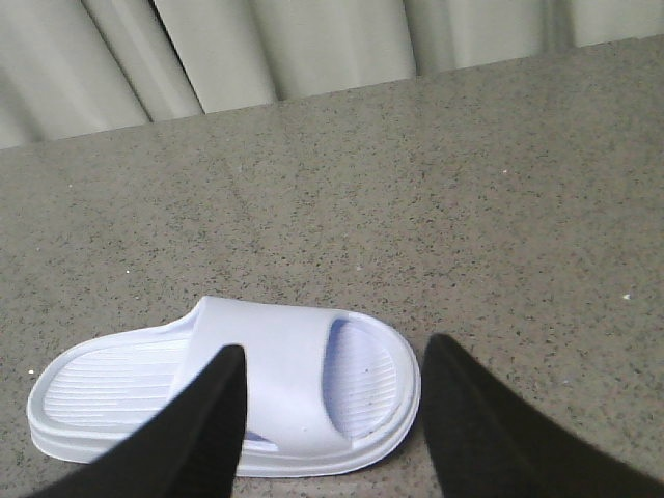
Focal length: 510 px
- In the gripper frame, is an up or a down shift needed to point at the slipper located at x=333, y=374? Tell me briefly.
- It's down in the gripper's frame.
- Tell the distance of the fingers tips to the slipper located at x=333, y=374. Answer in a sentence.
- The gap between the jaw tips and the slipper located at x=333, y=374 is about 170 mm.
